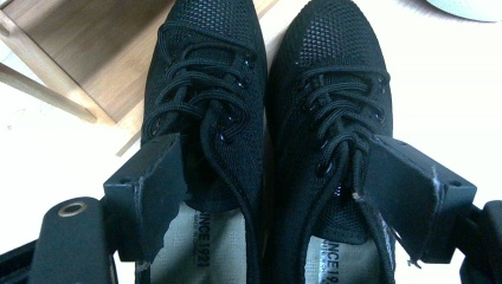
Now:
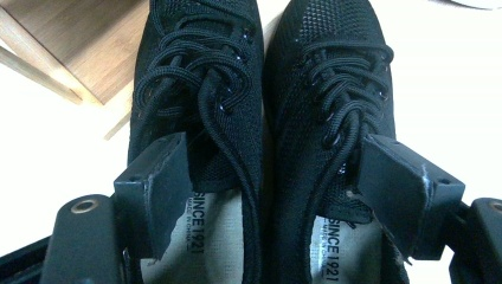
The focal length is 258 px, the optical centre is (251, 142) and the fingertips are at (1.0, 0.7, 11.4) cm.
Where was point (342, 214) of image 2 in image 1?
[337, 236]
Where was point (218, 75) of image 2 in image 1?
[220, 104]
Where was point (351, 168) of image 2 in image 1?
[345, 191]
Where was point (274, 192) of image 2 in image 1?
[274, 211]
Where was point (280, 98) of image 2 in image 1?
[280, 119]
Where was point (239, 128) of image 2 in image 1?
[239, 154]
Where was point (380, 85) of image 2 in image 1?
[376, 109]
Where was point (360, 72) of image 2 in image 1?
[356, 97]
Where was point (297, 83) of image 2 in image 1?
[296, 106]
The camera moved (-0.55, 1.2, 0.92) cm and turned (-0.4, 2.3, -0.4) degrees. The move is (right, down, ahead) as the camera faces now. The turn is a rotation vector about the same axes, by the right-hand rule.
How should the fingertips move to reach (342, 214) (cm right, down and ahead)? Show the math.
In image 1: (337, 236)
Lens distortion: small
With the camera's turn undone = (337, 236) rotated by (0.4, -2.3, 0.4) degrees = (325, 233)
Parallax in y = 233 - 214 = 19 px
Pixels from centre = 233 - 142 = 91 px
Depth = (focal length × move down - pixels from centre × move ahead) / parallax = (258 × 1.2 - 91 × 0.92) / 19 = (309.6 - 83.72) / 19 = 225.88 / 19 = 11.9 cm
Right of the camera = (x - centre x) × depth / focal length = (342 - 251) × 11.9 / 258 = 4.2 cm
Down from the camera = (y - centre y) × depth / focal length = (214 - 142) × 11.9 / 258 = 3.3 cm
Offset = (right, down, depth) - fingertips = (4.2, 3.3, 11.9) - (1.0, 0.7, 11.4) = (3.2, 2.6, 0.5) cm
Between the fingers? no
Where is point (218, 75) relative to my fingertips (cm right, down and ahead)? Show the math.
In image 1: (220, 104)
Lens distortion: small
With the camera's turn undone = (220, 104) rotated by (0.4, -2.3, 0.4) degrees = (210, 102)
Parallax in y = 102 - 75 = 27 px
Pixels from centre = 102 - 142 = -40 px
Depth = (focal length × move down - pixels from centre × move ahead) / parallax = (258 × 1.2 - (-40) × 0.92) / 27 = (309.6 - (-36.8)) / 27 = 346.4 / 27 = 12.8 cm
Right of the camera = (x - centre x) × depth / focal length = (218 - 251) × 12.8 / 258 = -1.6 cm
Down from the camera = (y - centre y) × depth / focal length = (75 - 142) × 12.8 / 258 = -3.3 cm
Offset = (right, down, depth) - fingertips = (-1.6, -3.3, 12.8) - (1.0, 0.7, 11.4) = (-2.6, -4.0, 1.4) cm
Between the fingers? no
